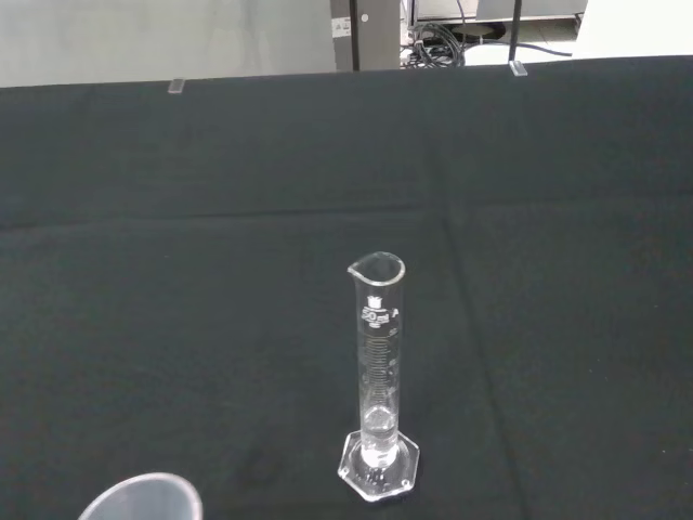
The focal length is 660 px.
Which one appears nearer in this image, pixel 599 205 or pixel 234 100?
pixel 599 205

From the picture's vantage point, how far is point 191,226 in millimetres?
716

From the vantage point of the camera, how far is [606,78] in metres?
0.942

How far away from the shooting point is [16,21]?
5.914 ft

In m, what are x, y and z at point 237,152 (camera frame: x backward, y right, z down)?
(-0.827, -0.140, -0.136)

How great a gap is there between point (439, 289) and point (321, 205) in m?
0.183

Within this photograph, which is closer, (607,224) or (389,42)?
(607,224)

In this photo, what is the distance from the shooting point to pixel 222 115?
2.935ft

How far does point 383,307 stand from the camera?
0.371m

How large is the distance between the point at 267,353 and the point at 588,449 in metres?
0.270

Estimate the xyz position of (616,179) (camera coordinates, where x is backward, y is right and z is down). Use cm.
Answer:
(-76.1, 30.5, -9.3)

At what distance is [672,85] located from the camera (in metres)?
0.923

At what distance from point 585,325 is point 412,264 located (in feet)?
0.561

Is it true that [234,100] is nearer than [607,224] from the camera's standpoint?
No

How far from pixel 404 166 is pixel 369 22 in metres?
1.456

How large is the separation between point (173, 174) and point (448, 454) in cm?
47.7

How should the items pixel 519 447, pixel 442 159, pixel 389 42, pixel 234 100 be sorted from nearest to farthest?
pixel 519 447, pixel 442 159, pixel 234 100, pixel 389 42

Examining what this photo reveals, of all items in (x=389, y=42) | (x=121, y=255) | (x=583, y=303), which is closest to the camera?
(x=583, y=303)

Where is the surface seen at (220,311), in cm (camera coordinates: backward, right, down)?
(-62.0, -12.1, 4.7)

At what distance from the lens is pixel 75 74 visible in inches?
75.68

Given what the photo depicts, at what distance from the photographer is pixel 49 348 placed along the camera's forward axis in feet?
1.942

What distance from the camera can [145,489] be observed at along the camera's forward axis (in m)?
0.349

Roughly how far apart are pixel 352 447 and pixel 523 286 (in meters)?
0.242
